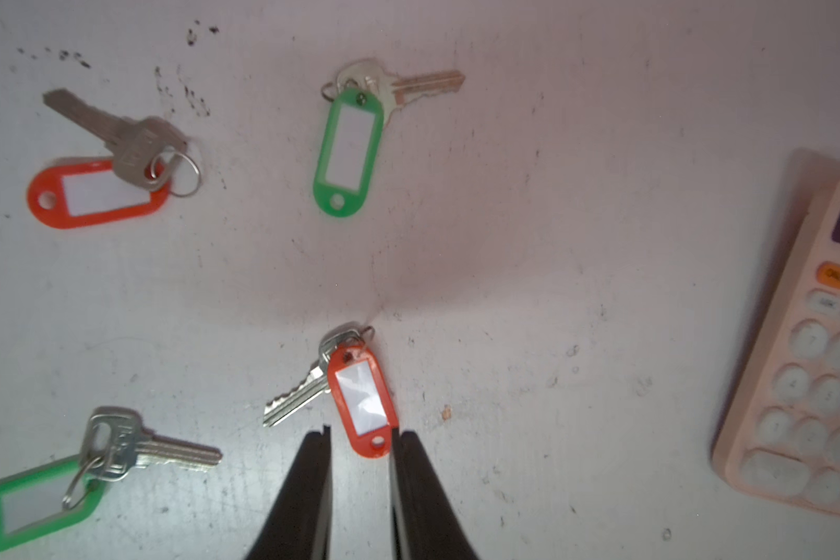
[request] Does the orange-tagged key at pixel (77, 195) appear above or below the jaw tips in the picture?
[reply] Above.
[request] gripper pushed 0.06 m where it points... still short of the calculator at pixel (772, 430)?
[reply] No.
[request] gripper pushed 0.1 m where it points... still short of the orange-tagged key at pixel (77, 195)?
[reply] No.
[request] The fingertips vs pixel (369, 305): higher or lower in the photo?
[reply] Lower.
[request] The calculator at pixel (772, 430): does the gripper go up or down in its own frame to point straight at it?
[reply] Down.
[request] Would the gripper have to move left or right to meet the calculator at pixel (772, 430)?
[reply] Right.
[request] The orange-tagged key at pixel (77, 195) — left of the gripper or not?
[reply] Yes.
